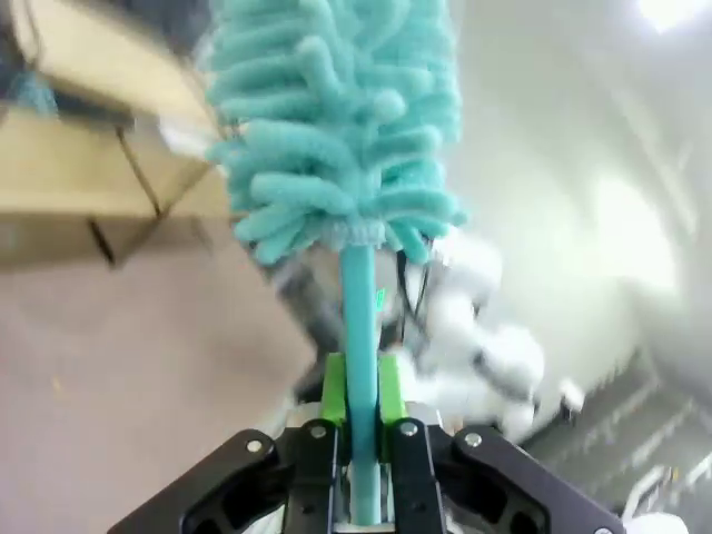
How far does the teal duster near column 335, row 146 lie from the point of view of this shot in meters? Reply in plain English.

I'd estimate 0.09 meters.

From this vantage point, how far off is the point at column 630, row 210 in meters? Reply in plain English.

The depth is 2.23 meters.

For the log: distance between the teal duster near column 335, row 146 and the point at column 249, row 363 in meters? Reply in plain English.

Roughly 0.91 meters in a straight line.

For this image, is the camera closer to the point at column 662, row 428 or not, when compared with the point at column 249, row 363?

No

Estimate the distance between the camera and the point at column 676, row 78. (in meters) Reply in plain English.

I'd say 1.20 meters.

